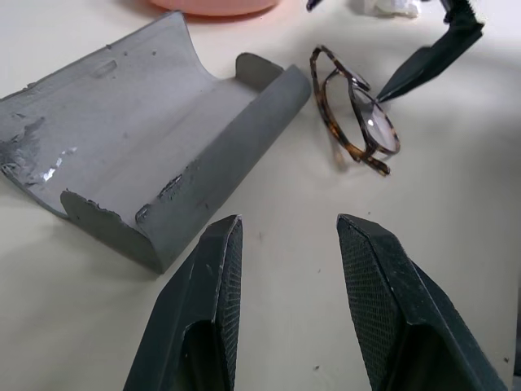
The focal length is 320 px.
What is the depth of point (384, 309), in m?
0.067
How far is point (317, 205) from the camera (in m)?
0.175
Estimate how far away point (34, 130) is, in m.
0.156
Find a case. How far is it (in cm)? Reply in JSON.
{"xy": [139, 155], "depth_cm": 18.8}
